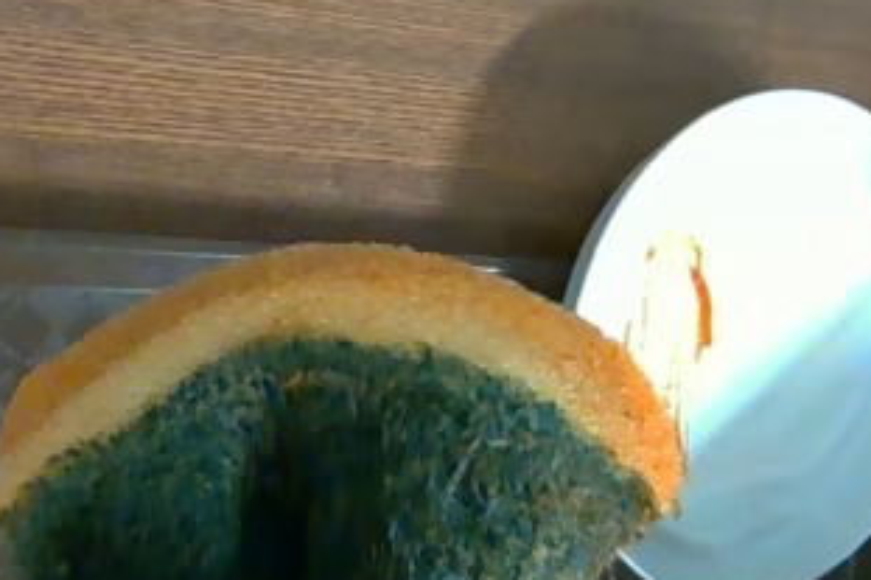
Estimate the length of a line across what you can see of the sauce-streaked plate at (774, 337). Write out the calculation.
True span: about 18.8 cm
Opposite edges: (720, 107), (827, 571)
Apparent span = sqrt((827 - 720)^2 + (571 - 107)^2) = 476 px
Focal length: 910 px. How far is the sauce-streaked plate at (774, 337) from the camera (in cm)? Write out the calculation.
Distance from the camera = focal length * true span / apparent span = 910 * 18.8 / 476 = 35.9 cm
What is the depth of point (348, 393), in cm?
7.3
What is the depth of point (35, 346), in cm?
26.1
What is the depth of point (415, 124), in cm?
31.6
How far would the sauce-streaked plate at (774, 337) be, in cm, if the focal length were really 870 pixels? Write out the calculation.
Distance from the camera = focal length * true span / apparent span = 870 * 18.8 / 476 = 34.4 cm
